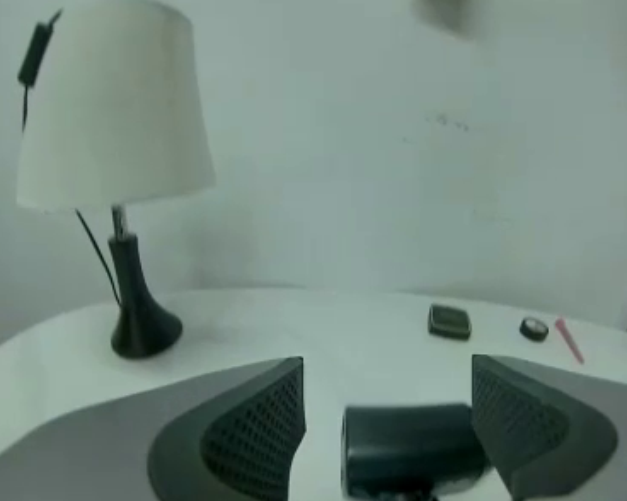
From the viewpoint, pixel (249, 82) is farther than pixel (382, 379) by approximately 0.073 m.
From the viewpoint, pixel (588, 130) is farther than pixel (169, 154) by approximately 0.079 m.
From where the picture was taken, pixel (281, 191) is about 0.412 m away.
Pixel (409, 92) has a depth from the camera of 0.335 m.
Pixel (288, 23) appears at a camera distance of 0.316 m.
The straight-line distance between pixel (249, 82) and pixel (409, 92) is 0.245 m.
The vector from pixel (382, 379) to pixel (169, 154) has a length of 0.319 m.
